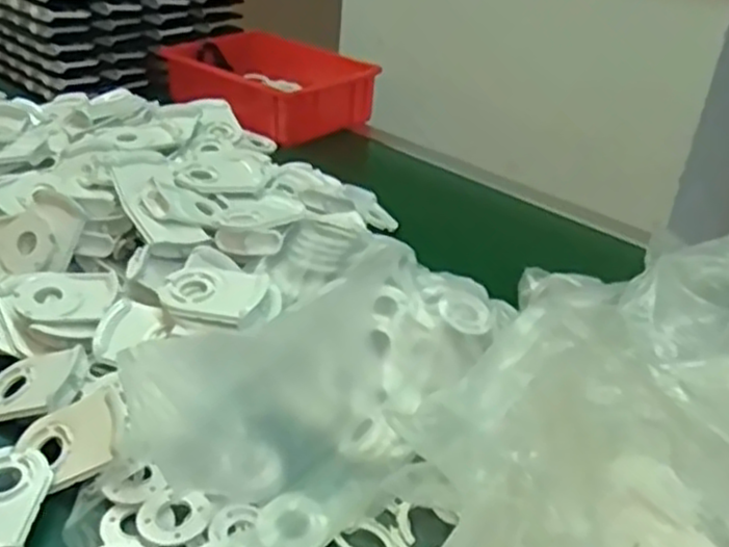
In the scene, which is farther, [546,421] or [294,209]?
[294,209]

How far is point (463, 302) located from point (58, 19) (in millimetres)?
848

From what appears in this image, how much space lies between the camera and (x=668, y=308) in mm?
549

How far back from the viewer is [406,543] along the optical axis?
1.591 feet

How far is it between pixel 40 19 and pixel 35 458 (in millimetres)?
850

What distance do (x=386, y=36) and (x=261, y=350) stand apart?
128.3cm

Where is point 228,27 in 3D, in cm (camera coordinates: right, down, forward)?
(-24.3, -43.8, 134.5)

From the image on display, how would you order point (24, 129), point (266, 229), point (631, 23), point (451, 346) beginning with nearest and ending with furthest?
point (451, 346), point (266, 229), point (24, 129), point (631, 23)

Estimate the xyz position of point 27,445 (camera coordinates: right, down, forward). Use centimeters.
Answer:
(-22.5, 11.5, 50.5)

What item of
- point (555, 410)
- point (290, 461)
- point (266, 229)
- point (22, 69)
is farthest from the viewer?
point (22, 69)

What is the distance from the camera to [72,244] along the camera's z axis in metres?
0.663

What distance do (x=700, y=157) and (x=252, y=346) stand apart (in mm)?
1010

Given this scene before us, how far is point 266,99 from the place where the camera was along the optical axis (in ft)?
3.482

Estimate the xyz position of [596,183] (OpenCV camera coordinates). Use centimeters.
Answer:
(48.2, -18.8, 161.9)

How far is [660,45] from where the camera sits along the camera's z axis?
4.853 ft

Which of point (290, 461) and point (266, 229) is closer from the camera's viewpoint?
point (290, 461)

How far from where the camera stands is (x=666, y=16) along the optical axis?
1456 mm

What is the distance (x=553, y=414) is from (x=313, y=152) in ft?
2.677

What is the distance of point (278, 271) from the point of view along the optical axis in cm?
66.7

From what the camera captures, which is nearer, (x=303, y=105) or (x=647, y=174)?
(x=303, y=105)

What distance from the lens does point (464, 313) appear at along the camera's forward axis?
0.612m

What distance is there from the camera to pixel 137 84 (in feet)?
4.188

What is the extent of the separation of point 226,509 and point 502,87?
1354 millimetres
